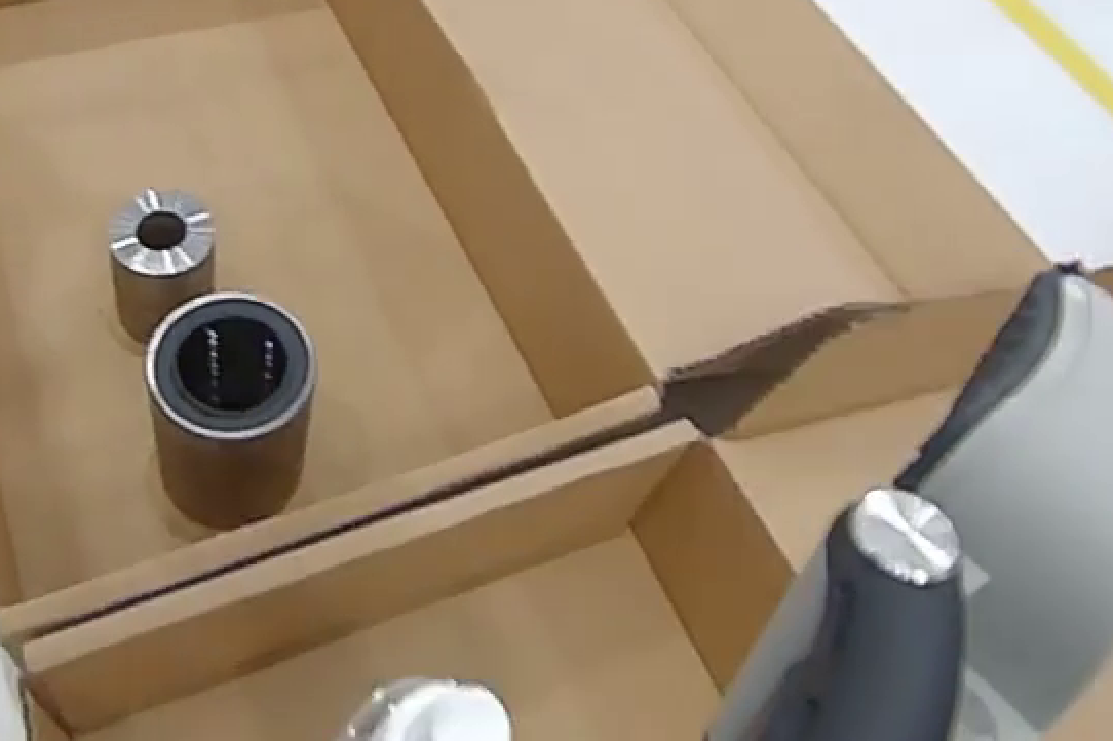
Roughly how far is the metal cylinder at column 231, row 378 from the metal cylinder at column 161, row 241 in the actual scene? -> 2.7 in
